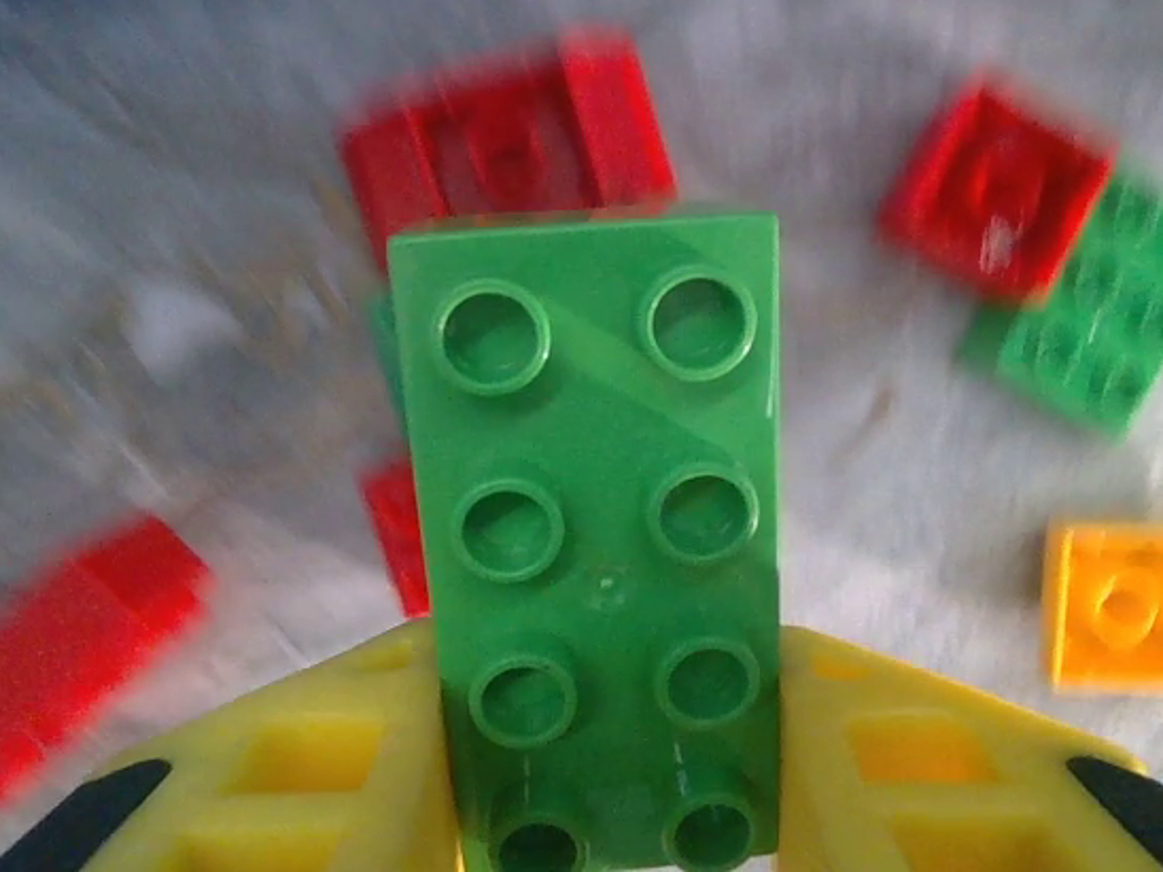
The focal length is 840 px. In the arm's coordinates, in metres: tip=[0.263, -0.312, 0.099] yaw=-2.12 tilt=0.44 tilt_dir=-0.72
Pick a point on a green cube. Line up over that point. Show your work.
Green cube: pixel (593, 361)
Where the gripper would land: (612, 677)
Gap right in the picture ≈ -0.003 m
Gap up in the picture ≈ 0.036 m
Picture right, in the arm's axes = (cos(yaw), sin(yaw)) = (cos(-2.12), sin(-2.12)) = (-0.522, -0.853)
Picture up, in the arm's axes = (-sin(yaw), cos(yaw)) = (0.853, -0.522)
Move = gap right × picture right + gap up × picture up = -0.003 × (-0.522, -0.853) + 0.036 × (0.853, -0.522) = (0.032, -0.016) m
New position = tip + move = (0.263, -0.312) + (0.032, -0.016) = (0.295, -0.328) m
Distance to move = √(0.032² + (-0.016)²) = 0.036 m
Lined up before the move (within 0.02 m)? 0.036 ≥ 0.02, so no
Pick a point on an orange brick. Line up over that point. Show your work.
Orange brick: pixel (1153, 607)
Where the gripper would land: (612, 677)
Gap right in the picture ≈ 0.115 m
Gap up in the picture ≈ -0.017 m, ignoring height (the point only appears above the landing spot because of the viewpoint)
Picture right, in the arm's axes = (cos(yaw), sin(yaw)) = (cos(-2.12), sin(-2.12)) = (-0.522, -0.853)
Picture up, in the arm's axes = (-sin(yaw), cos(yaw)) = (0.853, -0.522)
Move = gap right × picture right + gap up × picture up = 0.115 × (-0.522, -0.853) + (-0.017) × (0.853, -0.522) = (-0.075, -0.089) m
New position = tip + move = (0.263, -0.312) + (-0.075, -0.089) = (0.188, -0.401) m
Distance to move = √((-0.075)² + (-0.089)²) = 0.116 m
Lined up before the move (within 0.02 m)? 0.116 ≥ 0.02, so no
